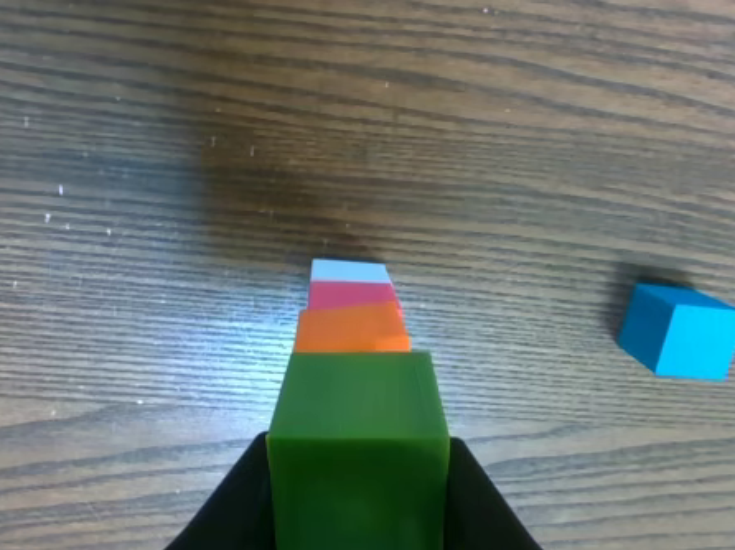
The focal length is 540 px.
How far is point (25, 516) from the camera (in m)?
0.216
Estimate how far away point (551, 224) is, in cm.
19.4
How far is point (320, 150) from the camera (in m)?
0.182
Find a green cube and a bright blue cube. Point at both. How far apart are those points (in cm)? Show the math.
Green cube: pixel (356, 435), depth: about 7.8 cm
Bright blue cube: pixel (683, 328), depth: about 18.0 cm
Gap across the image: about 11.0 cm
Depth gap = 18.0 - 7.8 = 10.2 cm
Distance = sqrt(gap across the image^2 + depth gap^2) = sqrt(11.0^2 + 10.2^2) = 15.0 cm
